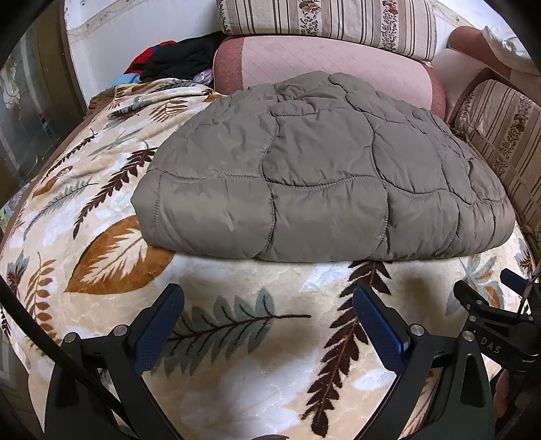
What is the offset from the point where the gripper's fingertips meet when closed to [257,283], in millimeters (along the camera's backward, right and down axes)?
(-59, -11, 19)

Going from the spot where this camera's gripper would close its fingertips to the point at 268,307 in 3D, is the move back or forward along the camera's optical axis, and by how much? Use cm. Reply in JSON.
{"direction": "forward", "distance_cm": 4.4}

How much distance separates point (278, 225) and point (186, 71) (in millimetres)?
683

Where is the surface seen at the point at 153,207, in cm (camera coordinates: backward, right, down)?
(-15.7, -9.8, -1.6)

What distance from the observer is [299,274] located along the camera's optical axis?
0.195m

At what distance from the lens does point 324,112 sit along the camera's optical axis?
0.606 ft

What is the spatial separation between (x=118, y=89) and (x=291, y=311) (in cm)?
88.6

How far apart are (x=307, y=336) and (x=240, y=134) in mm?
194

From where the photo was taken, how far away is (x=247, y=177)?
162 mm

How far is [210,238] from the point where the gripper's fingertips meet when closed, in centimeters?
6.3

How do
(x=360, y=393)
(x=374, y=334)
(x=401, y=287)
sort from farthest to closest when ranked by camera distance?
(x=401, y=287)
(x=360, y=393)
(x=374, y=334)

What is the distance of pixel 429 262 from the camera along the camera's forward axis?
186 mm

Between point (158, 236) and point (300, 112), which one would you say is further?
point (300, 112)

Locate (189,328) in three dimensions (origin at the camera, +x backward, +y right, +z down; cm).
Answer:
(-16.0, -7.1, 9.1)

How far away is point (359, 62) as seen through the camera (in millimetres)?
423

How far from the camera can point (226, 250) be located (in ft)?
0.567

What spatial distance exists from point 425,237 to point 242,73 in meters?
0.591

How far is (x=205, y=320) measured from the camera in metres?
0.165

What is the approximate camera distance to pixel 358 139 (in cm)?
16.2

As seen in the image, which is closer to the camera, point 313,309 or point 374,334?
point 374,334

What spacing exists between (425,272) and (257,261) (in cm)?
18.8

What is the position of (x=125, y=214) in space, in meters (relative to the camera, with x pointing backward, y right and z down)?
(-0.237, -0.198, -0.016)

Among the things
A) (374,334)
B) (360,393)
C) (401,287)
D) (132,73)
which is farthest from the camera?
(132,73)

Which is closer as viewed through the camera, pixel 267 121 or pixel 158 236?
pixel 158 236

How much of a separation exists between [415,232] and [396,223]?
0.024 meters

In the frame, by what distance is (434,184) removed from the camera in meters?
0.148

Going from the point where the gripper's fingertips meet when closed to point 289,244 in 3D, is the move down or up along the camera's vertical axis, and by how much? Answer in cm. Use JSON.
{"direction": "up", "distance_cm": 2.0}
